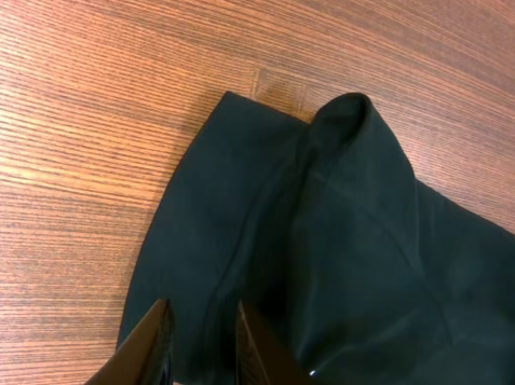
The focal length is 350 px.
Question: Would a 70mm advance of the TCP along its approach vector fall short of the black shirt at (348, 234)? True or false?
Answer: True.

Question: Left or right of the gripper: the black shirt at (348, 234)? Tell me briefly.
Answer: Right, I think.

